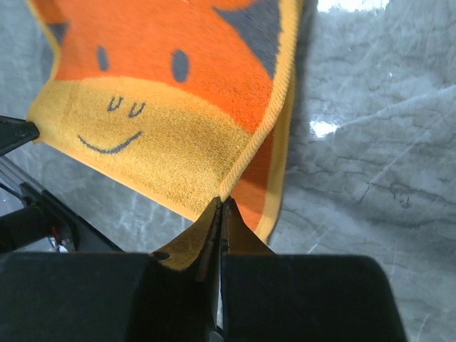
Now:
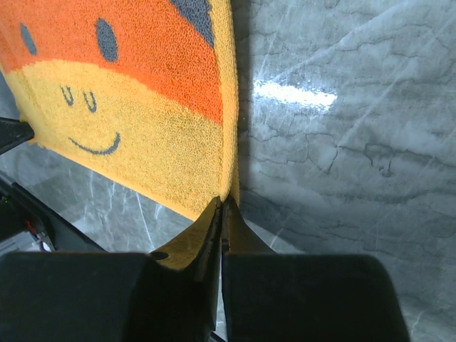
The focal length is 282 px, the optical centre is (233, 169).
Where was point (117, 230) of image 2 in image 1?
[152, 240]
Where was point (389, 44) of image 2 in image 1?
[412, 119]
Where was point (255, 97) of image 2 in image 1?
[308, 141]
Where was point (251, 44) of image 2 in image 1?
[309, 105]
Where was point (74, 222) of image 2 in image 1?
[104, 231]
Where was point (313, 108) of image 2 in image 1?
[352, 154]
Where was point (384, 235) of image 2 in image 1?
[401, 252]
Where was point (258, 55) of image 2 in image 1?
[315, 113]
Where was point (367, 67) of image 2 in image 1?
[395, 131]
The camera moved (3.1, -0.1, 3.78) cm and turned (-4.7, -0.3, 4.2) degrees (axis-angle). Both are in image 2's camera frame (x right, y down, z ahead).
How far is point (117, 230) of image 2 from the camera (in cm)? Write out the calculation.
Same point in image 1: (152, 240)
Lens distortion: small
Corrected for the turn = (152, 240) rotated by (4.7, 0.3, -4.2) degrees = (159, 221)
Parallax in x = 159 - 117 = 42 px
Pixels from centre = 159 - 233 = -74 px
Depth = (focal length · move right - pixels from centre · move ahead) / parallax = (282 · 3.1 - (-74) · 3.78) / 42 = (874.2 - (-279.72)) / 42 = 1153.92 / 42 = 27.5 cm
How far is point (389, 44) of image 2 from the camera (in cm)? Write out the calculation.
Same point in image 1: (412, 119)
Lens distortion: small
Corrected for the turn = (412, 119) rotated by (4.7, 0.3, -4.2) degrees = (413, 81)
Parallax in y = 81 - 44 = 37 px
Pixels from centre = 81 - 169 = -88 px
Depth = (focal length · move down - pixels from centre · move ahead) / parallax = (282 · (-0.1) - (-88) · 3.78) / 37 = (-28.2 - (-332.64)) / 37 = 304.44 / 37 = 8.2 cm
